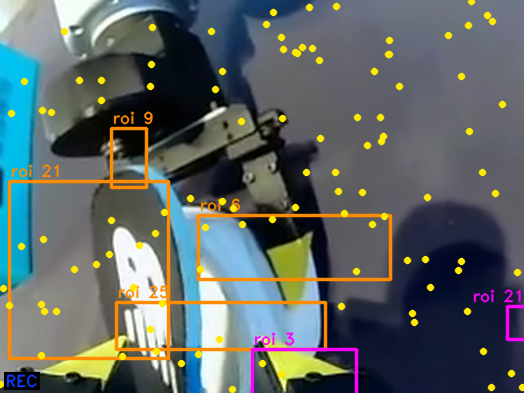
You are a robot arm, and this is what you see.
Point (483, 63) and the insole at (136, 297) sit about 251 mm from each other.
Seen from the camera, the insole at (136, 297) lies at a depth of 128 mm.
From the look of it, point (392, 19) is 254 mm from the camera.
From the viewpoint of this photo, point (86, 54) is 220 mm away.
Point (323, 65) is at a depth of 272 mm.
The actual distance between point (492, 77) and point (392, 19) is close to 89 mm.
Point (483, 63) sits 216 mm from the camera.
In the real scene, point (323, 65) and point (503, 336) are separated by 221 mm, point to point.
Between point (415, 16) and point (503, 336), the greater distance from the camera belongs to point (415, 16).
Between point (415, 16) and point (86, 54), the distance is 238 mm.
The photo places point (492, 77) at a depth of 211 mm.
